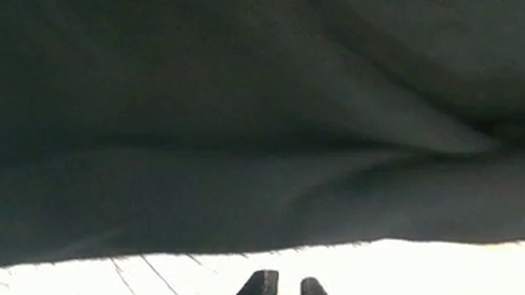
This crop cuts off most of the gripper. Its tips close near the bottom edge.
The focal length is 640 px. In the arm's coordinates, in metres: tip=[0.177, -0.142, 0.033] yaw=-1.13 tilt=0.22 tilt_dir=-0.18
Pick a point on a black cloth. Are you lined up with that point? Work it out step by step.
Black cloth: pixel (77, 36)
Going straight down, the gripper lands at: (275, 229)
Offset right in the picture ≈ -0.038 m
Offset up in the picture ≈ 0.058 m
Picture right, in the arm's axes = (cos(yaw), sin(yaw)) = (cos(-1.13), sin(-1.13)) = (0.427, -0.904)
Picture up, in the arm's axes = (-sin(yaw), cos(yaw)) = (0.904, 0.427)
Move = offset right * picture right + offset up * picture up = -0.038 * (0.427, -0.904) + 0.058 * (0.904, 0.427) = (0.036, 0.059) m
New position = tip + move = (0.177, -0.142) + (0.036, 0.059) = (0.213, -0.083) m
Distance to move = sqrt(0.036^2 + 0.059^2) = 0.069 m
Lined up (within 0.02 m)? 0.069 >= 0.02, so no
